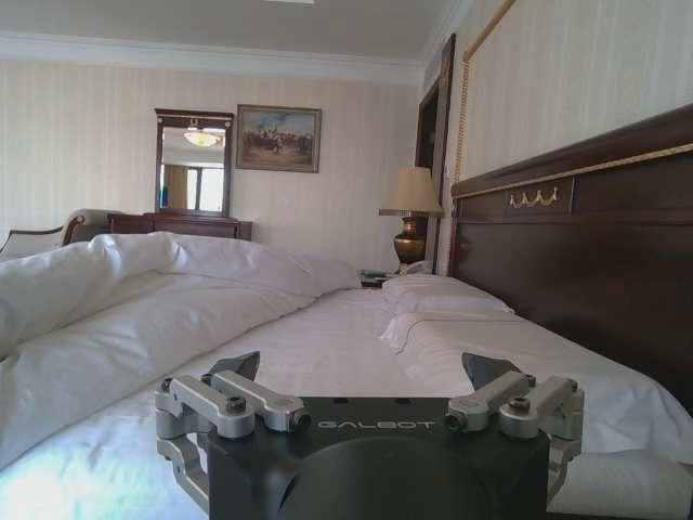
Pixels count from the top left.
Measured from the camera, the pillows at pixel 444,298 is 1.56 m away.
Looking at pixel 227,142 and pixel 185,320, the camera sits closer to pixel 185,320.
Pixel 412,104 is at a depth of 4.03 m.
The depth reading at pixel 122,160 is 4.06 m.
